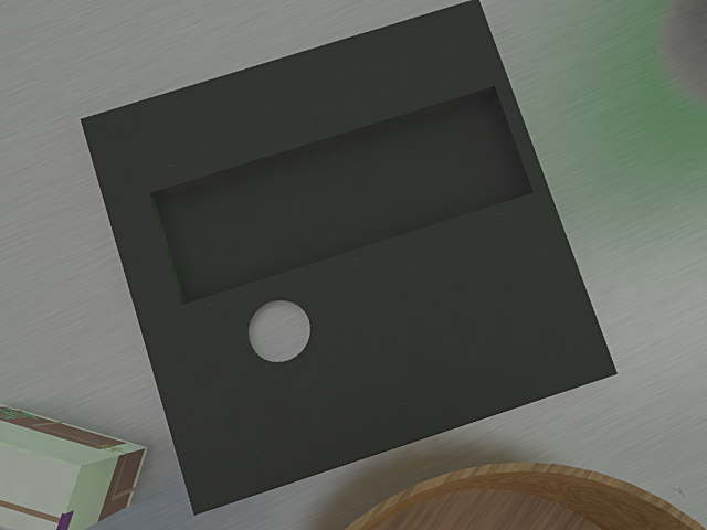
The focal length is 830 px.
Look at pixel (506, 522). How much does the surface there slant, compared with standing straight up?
about 90 deg
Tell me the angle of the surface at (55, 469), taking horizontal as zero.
about 0 deg
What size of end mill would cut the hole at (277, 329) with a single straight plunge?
about 25 millimeters
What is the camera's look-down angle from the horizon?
about 81 deg
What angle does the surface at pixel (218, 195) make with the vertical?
about 90 deg
